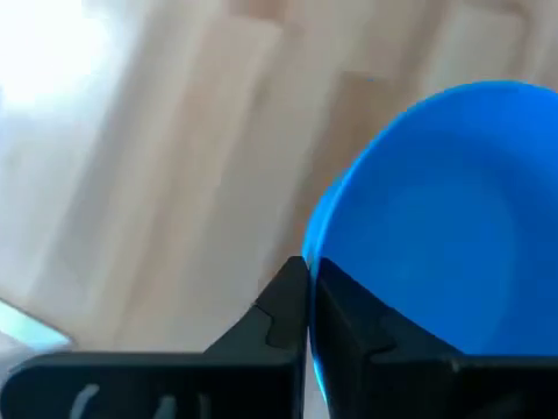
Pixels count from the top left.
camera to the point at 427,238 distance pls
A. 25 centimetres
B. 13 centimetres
B. 13 centimetres
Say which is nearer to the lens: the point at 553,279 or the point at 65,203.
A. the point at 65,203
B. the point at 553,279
B. the point at 553,279
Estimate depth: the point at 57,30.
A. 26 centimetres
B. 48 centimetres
A. 26 centimetres
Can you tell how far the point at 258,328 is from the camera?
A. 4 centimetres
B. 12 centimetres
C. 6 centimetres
C. 6 centimetres
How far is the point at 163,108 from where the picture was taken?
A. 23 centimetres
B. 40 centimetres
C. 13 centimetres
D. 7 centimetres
A. 23 centimetres
